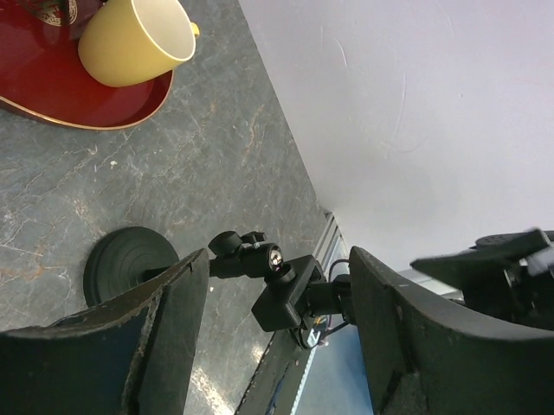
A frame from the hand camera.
camera depth of pixel (259, 169): 642mm
distance camera to pixel (391, 236): 908mm
pixel (281, 50) depth: 765mm
pixel (473, 104) depth estimate: 698mm
